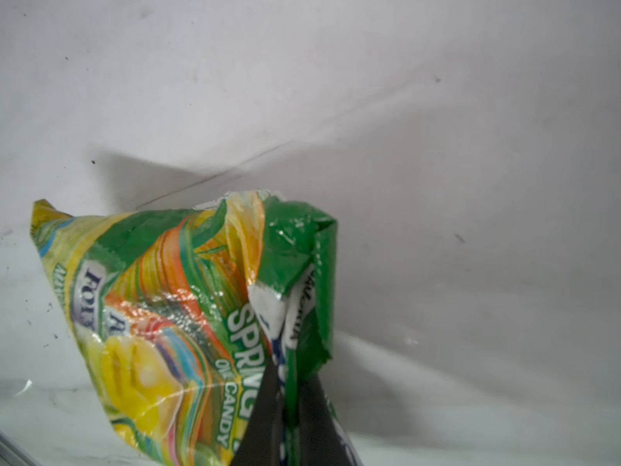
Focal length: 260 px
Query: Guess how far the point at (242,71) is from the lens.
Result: About 8.9 centimeters.
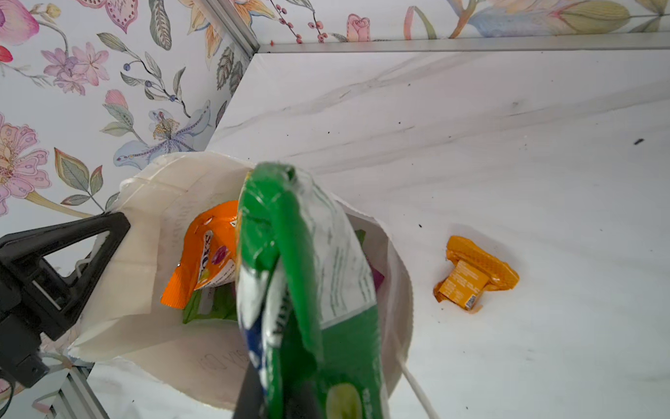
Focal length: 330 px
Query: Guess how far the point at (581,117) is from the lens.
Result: About 41.8 centimeters.
